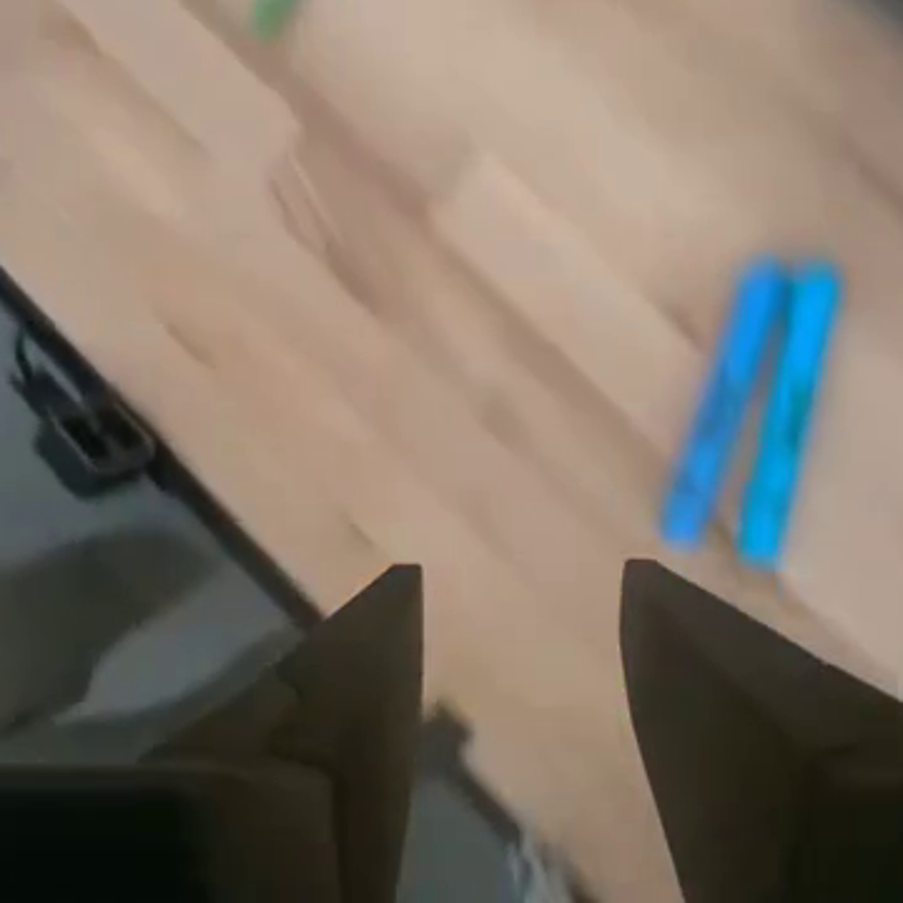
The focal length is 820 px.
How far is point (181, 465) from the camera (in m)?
0.470
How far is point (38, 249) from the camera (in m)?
0.474
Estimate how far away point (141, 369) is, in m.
0.465
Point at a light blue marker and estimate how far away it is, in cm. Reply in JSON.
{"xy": [816, 287], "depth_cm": 30.3}
